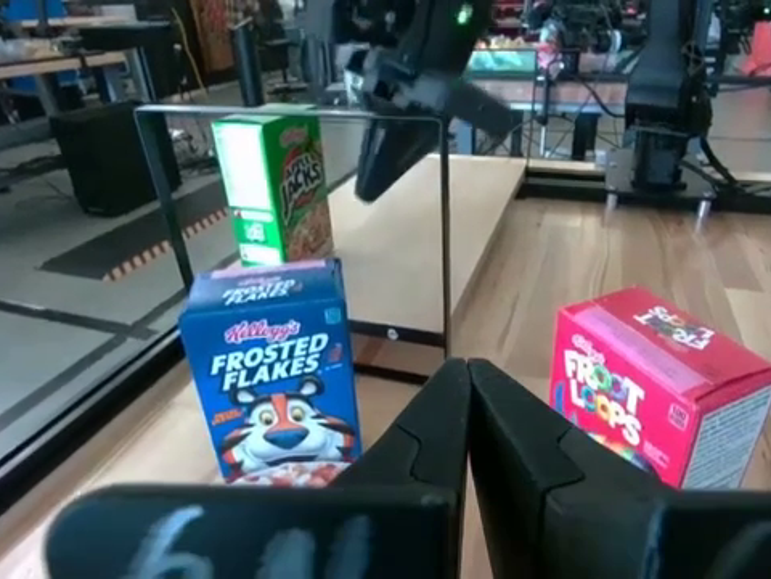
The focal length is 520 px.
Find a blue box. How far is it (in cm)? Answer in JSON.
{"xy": [275, 370], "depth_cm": 24.0}
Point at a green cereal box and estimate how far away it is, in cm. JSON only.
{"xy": [275, 184], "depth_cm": 37.2}
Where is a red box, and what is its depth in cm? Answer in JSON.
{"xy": [662, 386], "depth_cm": 17.7}
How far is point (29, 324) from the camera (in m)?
2.066
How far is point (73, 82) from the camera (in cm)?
329.9
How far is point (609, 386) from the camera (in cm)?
20.1
